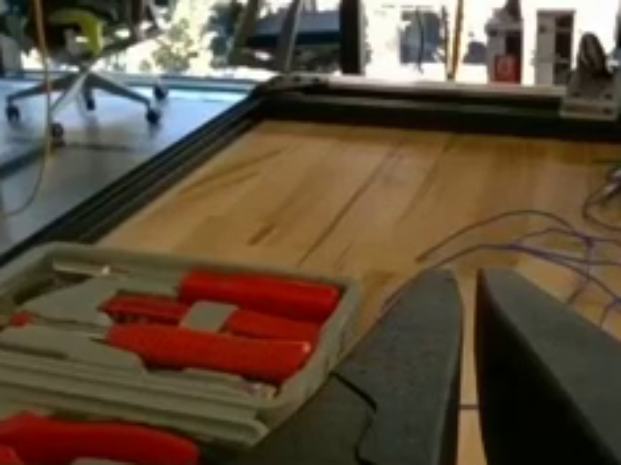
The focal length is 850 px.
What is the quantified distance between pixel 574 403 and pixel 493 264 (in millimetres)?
474

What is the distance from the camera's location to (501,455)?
9.0cm

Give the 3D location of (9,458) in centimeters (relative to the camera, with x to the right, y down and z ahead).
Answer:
(-11.8, 8.9, 35.3)

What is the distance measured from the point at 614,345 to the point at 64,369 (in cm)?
36.6

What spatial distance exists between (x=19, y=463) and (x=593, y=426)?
0.328 m

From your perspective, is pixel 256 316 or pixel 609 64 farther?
pixel 609 64

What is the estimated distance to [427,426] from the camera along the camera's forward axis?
65 millimetres

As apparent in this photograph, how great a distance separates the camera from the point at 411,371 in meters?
0.073

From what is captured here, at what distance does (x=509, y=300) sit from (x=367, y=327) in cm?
37.9

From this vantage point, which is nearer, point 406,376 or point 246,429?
point 406,376

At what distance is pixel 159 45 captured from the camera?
12.422 feet

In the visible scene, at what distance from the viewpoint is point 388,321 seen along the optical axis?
0.083 m

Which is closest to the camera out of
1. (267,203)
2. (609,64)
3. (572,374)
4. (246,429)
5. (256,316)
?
(572,374)

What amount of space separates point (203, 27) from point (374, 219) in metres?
3.244

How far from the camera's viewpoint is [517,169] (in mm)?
700

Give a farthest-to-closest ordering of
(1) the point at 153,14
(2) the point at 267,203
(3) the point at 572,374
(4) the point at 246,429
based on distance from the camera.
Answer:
1. (1) the point at 153,14
2. (2) the point at 267,203
3. (4) the point at 246,429
4. (3) the point at 572,374

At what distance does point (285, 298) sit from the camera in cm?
46.6

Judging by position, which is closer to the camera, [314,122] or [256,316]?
[256,316]

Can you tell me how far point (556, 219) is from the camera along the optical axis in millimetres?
591

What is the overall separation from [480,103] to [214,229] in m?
0.356

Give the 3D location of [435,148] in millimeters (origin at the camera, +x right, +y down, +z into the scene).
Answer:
(114, -76, 764)

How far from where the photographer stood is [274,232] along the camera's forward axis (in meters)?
0.596

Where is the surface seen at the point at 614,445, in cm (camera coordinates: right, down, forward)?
(2.2, 1.5, 6.1)
